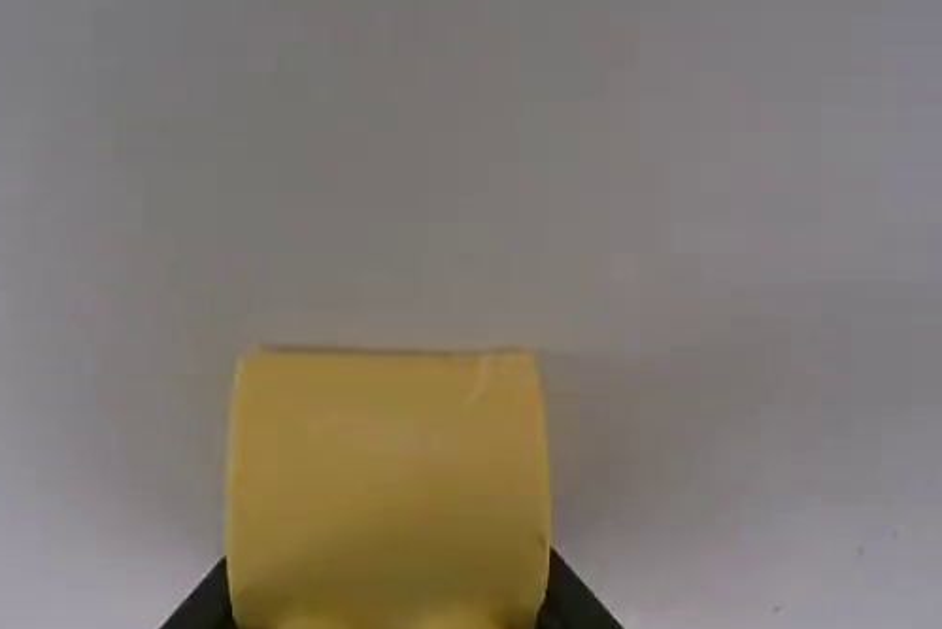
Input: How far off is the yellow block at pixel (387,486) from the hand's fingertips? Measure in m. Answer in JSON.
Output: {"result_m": 0.028}
